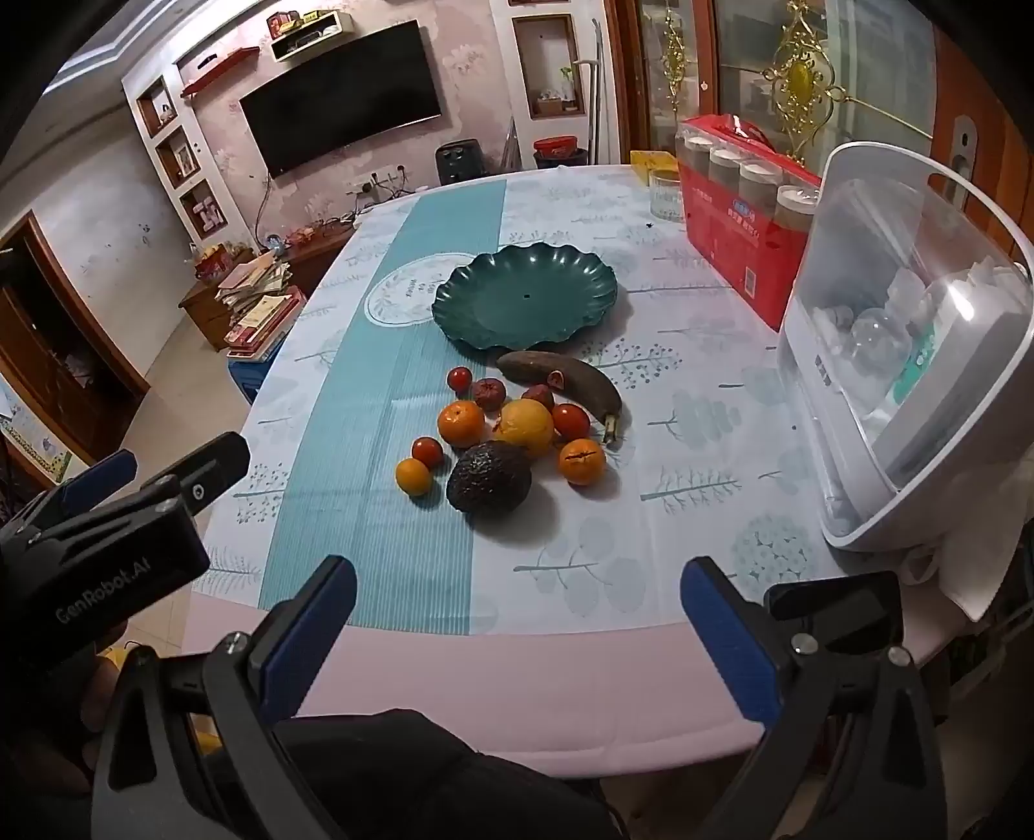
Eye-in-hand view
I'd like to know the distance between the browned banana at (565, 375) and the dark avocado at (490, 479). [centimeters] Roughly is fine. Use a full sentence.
As the crow flies, the browned banana at (565, 375) to the dark avocado at (490, 479) is 14cm.
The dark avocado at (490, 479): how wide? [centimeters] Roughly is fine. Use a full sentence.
Side to side, the width of the dark avocado at (490, 479) is about 7cm.
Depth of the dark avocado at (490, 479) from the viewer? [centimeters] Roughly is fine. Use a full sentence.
The distance between the lens and the dark avocado at (490, 479) is 30cm.
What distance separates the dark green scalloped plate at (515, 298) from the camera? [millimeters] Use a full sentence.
The z-distance from the camera to the dark green scalloped plate at (515, 298) is 505mm.
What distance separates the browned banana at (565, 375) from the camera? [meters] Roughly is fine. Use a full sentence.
The browned banana at (565, 375) sits 0.38m from the camera.
